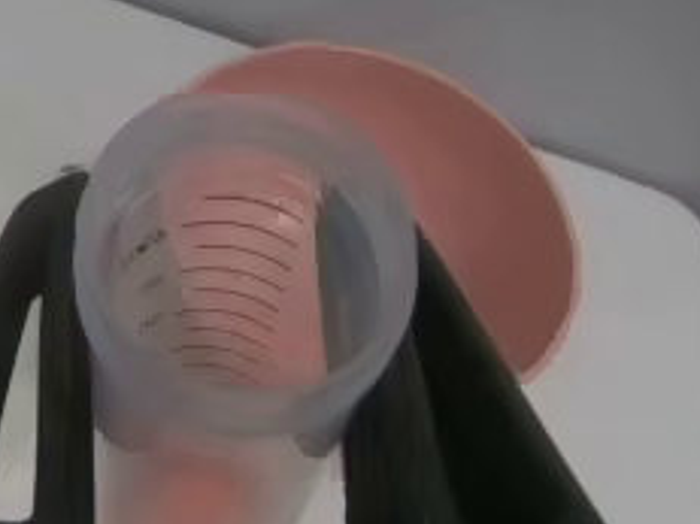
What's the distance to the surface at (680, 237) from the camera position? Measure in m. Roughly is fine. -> Roughly 0.49 m.
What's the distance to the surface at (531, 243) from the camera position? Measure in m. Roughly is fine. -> Roughly 0.37 m.
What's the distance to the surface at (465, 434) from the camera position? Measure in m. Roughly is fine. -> Roughly 0.09 m.
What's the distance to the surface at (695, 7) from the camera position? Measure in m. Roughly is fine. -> Roughly 0.42 m.
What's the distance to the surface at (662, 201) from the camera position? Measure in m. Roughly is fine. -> Roughly 0.50 m.
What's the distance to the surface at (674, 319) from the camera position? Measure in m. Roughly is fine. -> Roughly 0.46 m.
